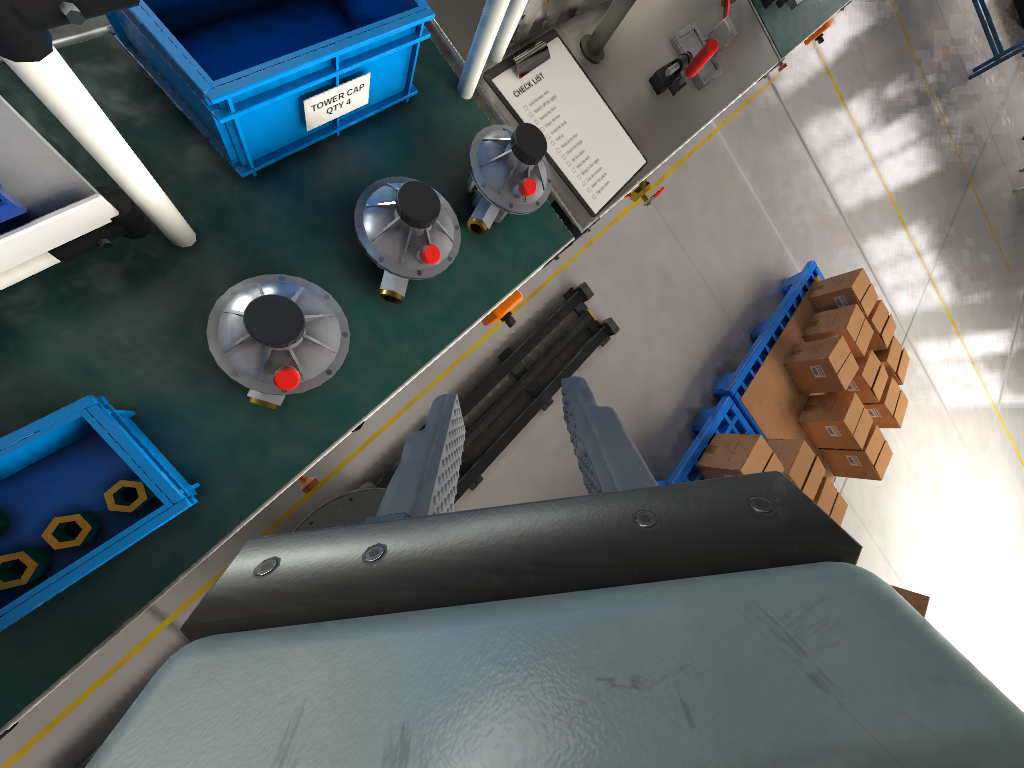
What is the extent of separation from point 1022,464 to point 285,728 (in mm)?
6330

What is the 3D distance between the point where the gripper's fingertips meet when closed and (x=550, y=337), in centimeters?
139.4

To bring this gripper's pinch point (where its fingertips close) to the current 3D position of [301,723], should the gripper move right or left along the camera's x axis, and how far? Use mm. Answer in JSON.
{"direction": "left", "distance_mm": 26}

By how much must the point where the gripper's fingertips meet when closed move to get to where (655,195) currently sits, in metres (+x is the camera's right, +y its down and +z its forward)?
(0.353, -0.472, 0.745)

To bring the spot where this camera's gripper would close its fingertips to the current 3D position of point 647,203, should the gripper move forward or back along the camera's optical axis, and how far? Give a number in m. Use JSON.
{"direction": "forward", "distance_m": 0.737}

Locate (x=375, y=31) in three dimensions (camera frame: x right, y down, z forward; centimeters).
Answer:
(-16.2, -41.7, 43.8)

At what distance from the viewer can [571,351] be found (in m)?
1.570

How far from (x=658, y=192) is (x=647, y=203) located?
48 mm

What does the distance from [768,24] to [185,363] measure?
167.2cm

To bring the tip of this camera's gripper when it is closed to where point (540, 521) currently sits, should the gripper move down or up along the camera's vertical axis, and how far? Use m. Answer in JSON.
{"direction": "down", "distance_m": 0.017}

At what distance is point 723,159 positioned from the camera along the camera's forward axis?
215.7cm

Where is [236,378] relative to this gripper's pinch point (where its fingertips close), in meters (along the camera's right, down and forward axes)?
(-0.289, -0.015, 0.224)

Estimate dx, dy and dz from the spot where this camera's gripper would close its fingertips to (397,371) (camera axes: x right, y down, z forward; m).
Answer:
(-0.168, -0.028, 0.380)

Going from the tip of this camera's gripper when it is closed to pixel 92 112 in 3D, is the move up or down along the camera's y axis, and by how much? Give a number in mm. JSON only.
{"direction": "up", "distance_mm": 207}

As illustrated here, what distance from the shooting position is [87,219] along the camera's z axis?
34.3 centimetres

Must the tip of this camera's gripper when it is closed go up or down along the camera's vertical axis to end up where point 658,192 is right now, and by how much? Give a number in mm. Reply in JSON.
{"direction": "up", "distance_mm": 482}

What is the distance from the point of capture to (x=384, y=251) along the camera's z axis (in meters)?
0.459

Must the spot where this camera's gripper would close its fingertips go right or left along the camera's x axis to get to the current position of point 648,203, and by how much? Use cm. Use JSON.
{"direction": "right", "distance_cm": 33.3}

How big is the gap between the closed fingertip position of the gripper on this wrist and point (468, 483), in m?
1.180

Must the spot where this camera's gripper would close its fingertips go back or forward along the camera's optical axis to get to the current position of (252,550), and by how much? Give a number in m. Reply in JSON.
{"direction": "back", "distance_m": 0.089}
